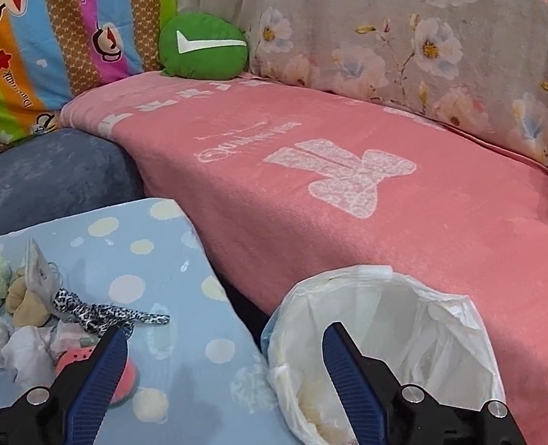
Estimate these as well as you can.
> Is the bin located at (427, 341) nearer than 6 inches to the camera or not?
nope
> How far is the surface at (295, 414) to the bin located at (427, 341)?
8.3 inches
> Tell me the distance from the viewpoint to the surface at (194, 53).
42.1 inches
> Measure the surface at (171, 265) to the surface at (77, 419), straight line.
13.3 inches
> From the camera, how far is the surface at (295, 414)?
9.0 inches
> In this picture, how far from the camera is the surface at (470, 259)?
15.1 inches
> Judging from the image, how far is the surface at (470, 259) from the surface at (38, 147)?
42.2 inches
